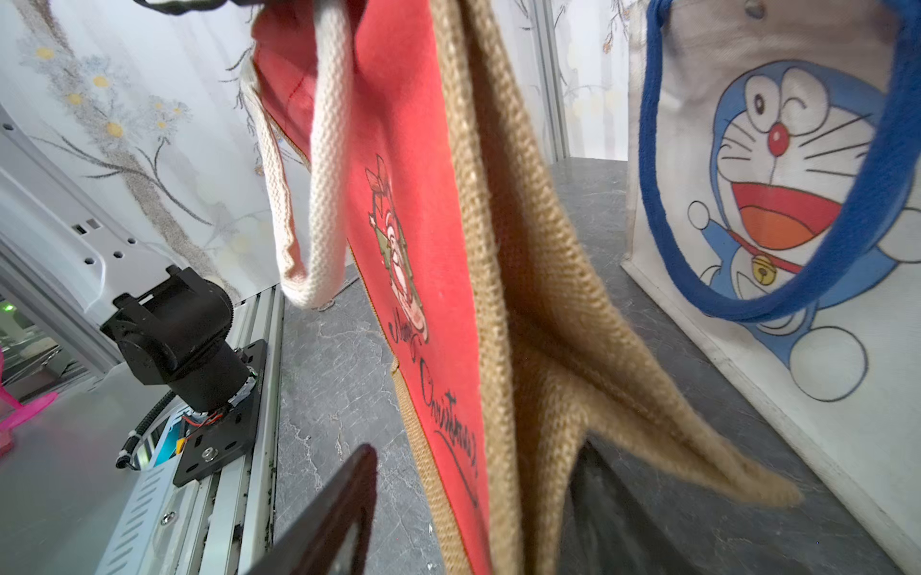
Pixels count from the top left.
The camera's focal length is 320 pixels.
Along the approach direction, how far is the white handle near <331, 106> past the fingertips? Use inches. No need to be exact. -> About 2 in.
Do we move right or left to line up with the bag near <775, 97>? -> Right.
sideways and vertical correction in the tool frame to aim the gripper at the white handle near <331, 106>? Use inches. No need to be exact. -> 2 in to the left, then 3 in up.
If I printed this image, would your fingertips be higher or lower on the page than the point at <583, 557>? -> Higher.
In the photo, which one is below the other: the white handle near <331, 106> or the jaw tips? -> The jaw tips.
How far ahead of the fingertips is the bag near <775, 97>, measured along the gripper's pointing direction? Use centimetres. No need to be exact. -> About 13 cm.
